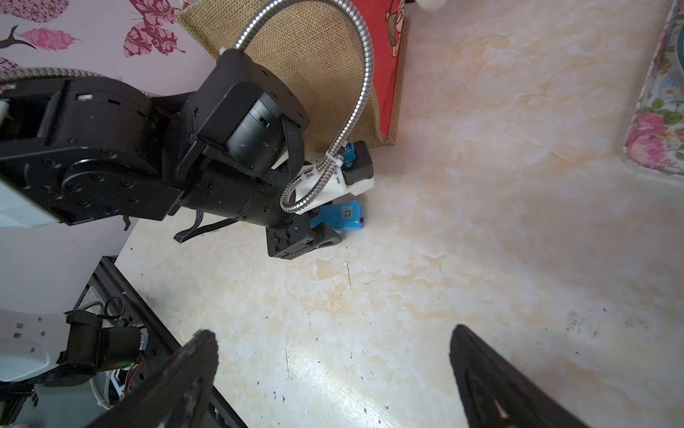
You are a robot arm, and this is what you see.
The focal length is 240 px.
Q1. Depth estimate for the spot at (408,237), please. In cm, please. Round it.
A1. 31 centimeters

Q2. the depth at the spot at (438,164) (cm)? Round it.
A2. 33 centimeters

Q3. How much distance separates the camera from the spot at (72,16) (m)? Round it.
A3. 0.49 meters

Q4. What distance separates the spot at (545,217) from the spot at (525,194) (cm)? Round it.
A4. 3 centimeters

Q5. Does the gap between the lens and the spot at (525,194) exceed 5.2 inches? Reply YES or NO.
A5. YES

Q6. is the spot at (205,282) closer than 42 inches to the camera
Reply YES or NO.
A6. YES

